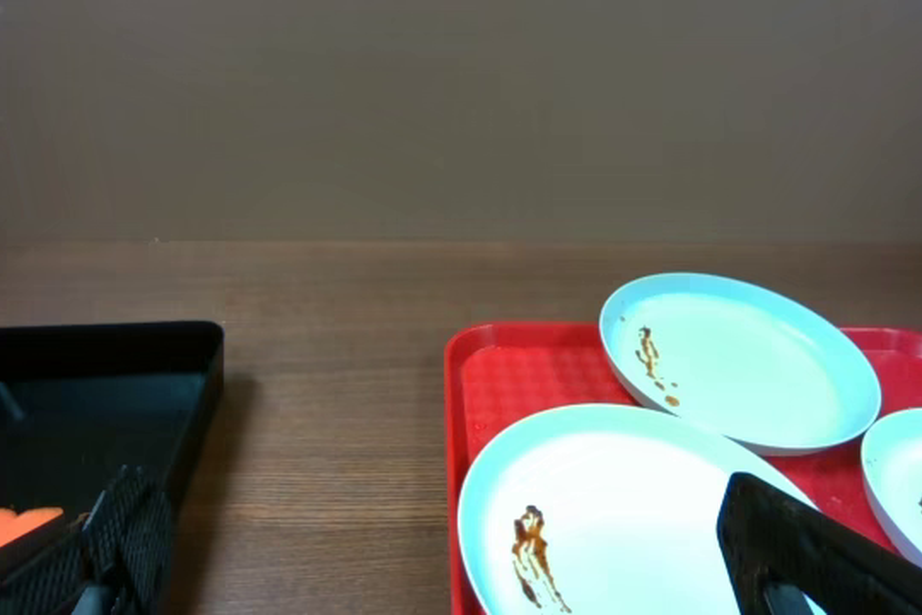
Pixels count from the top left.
Seen from the camera, does the brownish puddle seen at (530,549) appear closer or farther than the tray seen at (525,368)?
Answer: closer
Taking the tray seen at (525,368) as the fixed target, in which direction, right or left, must the smeared plate seen at (729,357) travel within the frame?
Answer: left
Which side of the image would the brownish puddle move toward on its way to the smeared plate seen at (729,357), the left or the right?
Answer: right
is the brownish puddle down or up from the smeared plate seen at (729,357) in the frame
Answer: down
If the robot picked up the smeared plate seen at (729,357) and carried it to the brownish puddle, would that object end up farther from the camera or closer to it than where it started?
Answer: closer
In the frame, which way do you look from the tray seen at (525,368) to find the brownish puddle: down or up?
Answer: down
